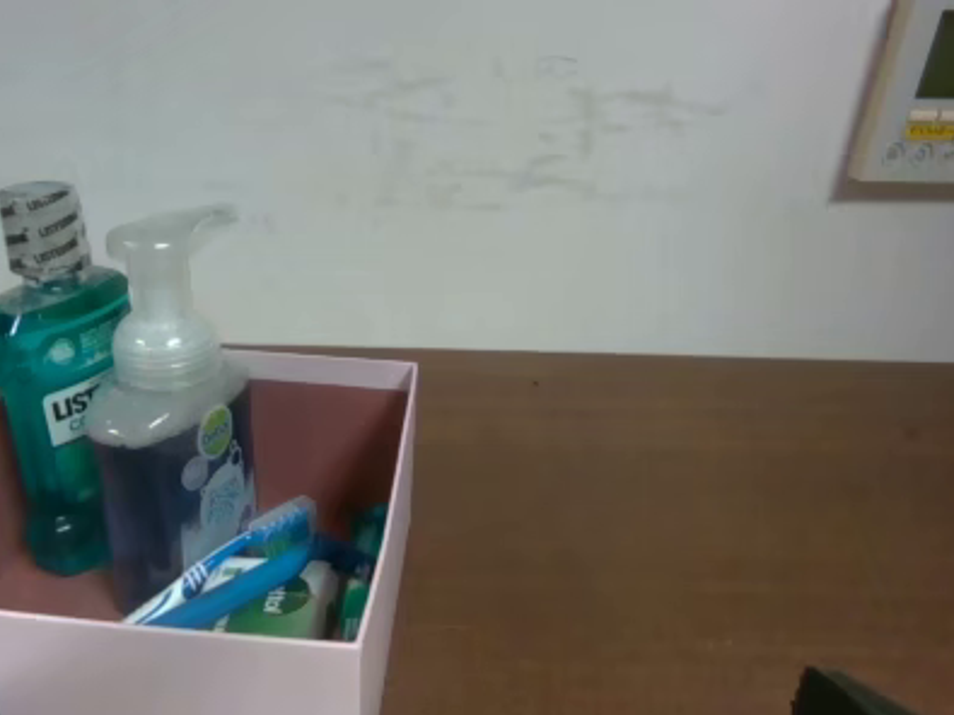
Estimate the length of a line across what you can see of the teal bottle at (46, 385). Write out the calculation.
Real span ≈ 17.4 cm
Edges: (33, 557), (62, 184)
Span in the image = √((62 − 33)² + (557 − 184)²) = 374 px
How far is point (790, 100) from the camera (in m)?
0.539
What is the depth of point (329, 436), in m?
0.401
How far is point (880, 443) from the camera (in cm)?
50.4
